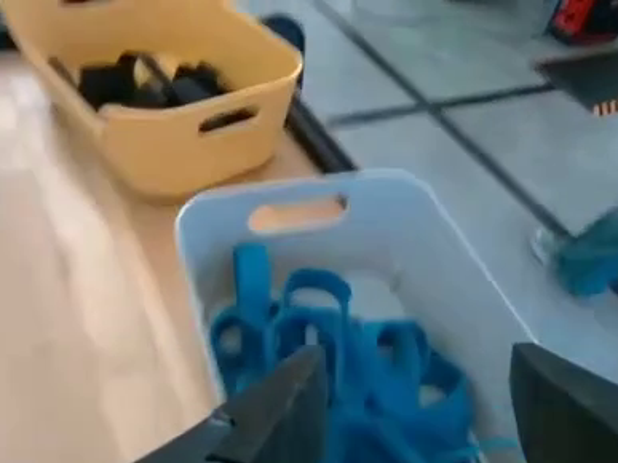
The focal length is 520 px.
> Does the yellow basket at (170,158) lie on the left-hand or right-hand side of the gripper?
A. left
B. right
A
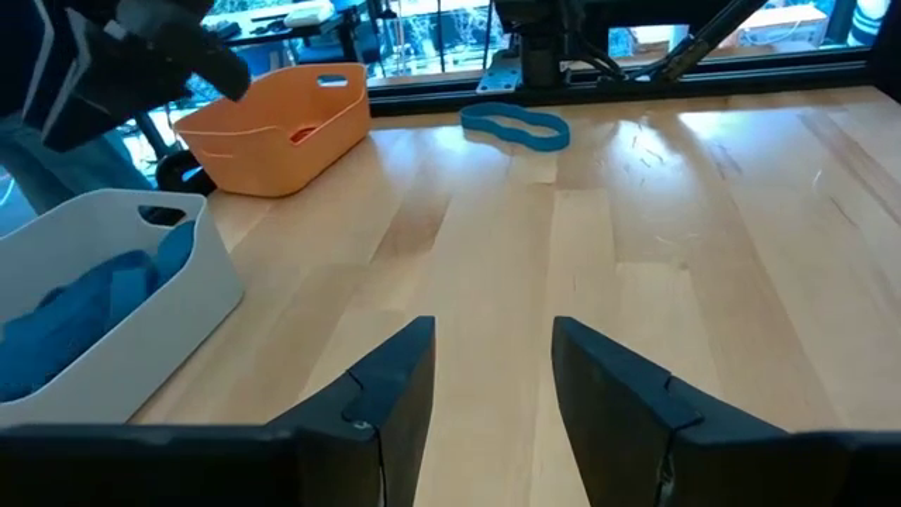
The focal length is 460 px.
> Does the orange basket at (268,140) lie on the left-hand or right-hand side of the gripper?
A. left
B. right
A
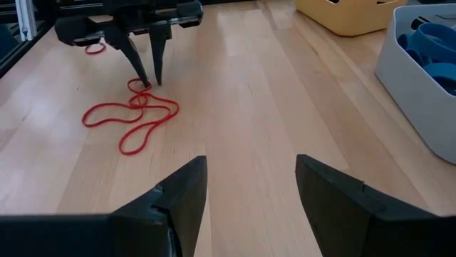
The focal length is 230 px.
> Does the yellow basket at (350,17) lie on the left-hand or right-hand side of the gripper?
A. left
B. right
B
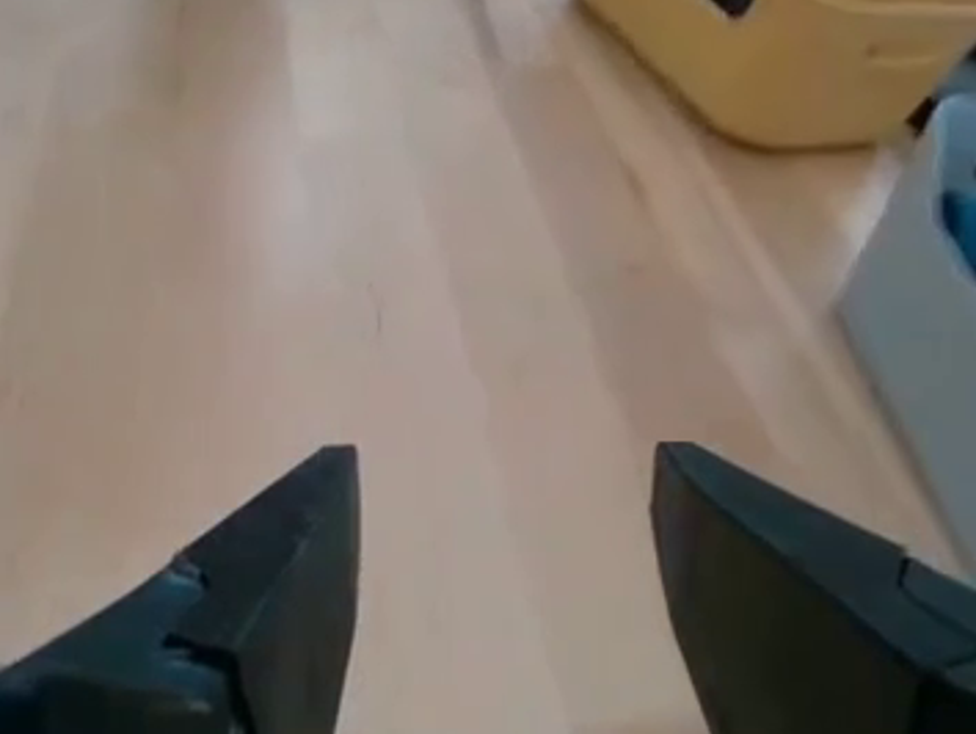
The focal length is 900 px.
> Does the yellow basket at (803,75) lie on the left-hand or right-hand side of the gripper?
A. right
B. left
A
